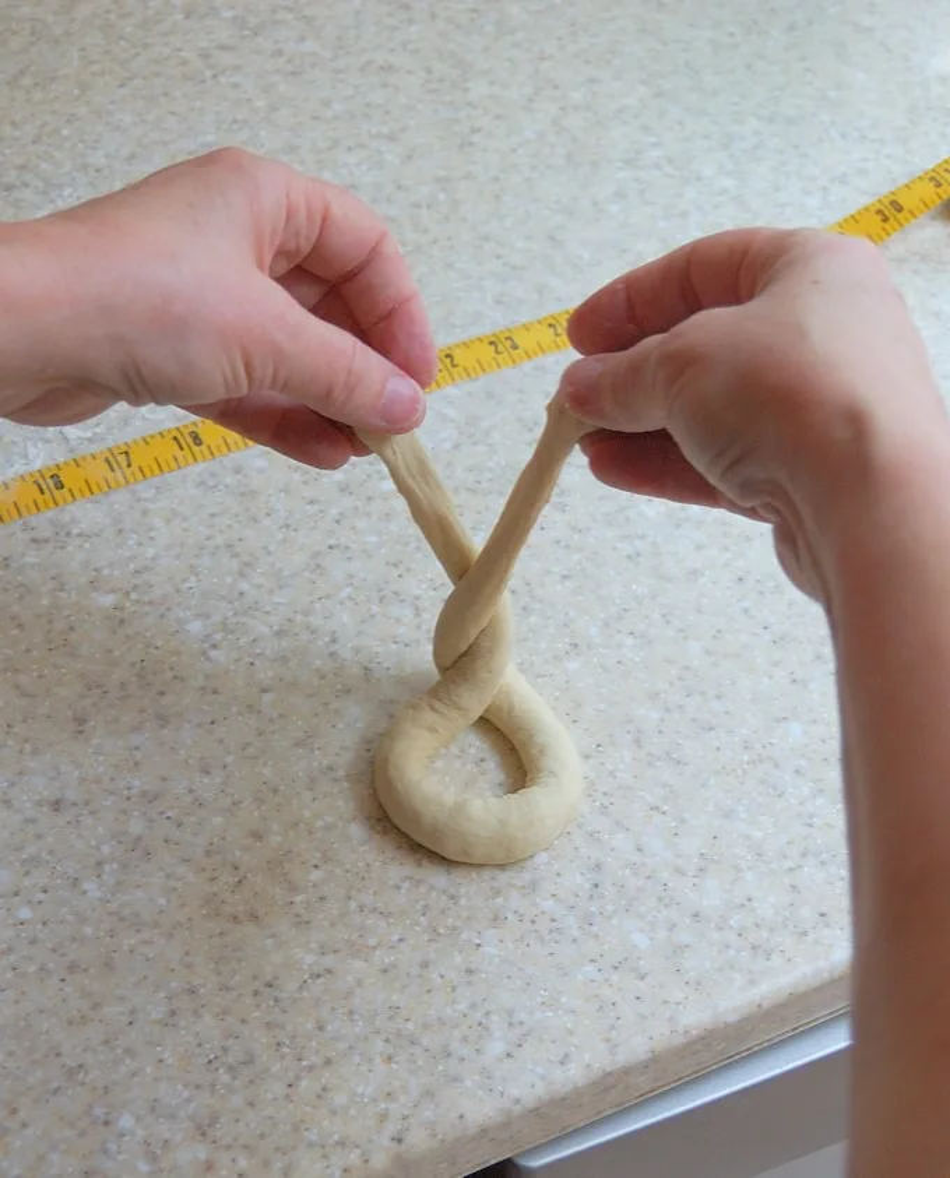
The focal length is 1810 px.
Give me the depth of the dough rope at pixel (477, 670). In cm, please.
The distance from the camera to the dough rope at pixel (477, 670) is 57.1cm.

